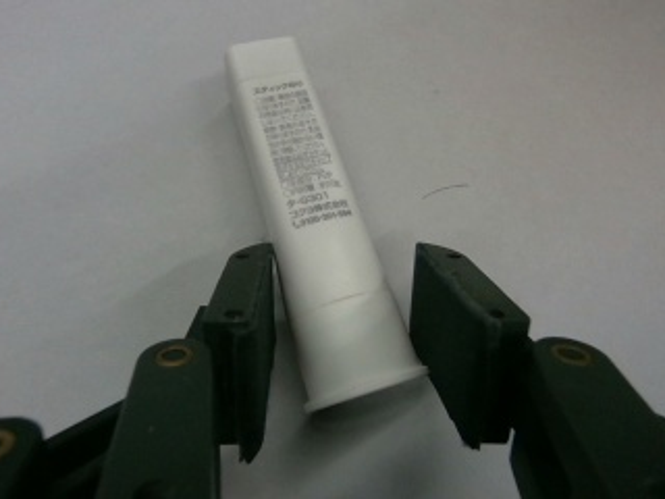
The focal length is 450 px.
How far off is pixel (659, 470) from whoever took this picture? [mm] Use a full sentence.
The depth at pixel (659, 470) is 48 millimetres.
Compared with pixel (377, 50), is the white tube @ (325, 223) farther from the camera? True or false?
false
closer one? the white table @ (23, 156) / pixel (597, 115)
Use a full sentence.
Depth-wise, of the white table @ (23, 156) and pixel (597, 115), the nearer is the white table @ (23, 156).
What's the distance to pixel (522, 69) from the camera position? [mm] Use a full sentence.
Pixel (522, 69) is at a depth of 149 millimetres.
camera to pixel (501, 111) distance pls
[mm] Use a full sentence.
Along the camera's viewing axis, pixel (501, 111) is 142 millimetres out.
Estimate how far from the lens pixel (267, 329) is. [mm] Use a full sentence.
Pixel (267, 329) appears at a camera distance of 81 millimetres.
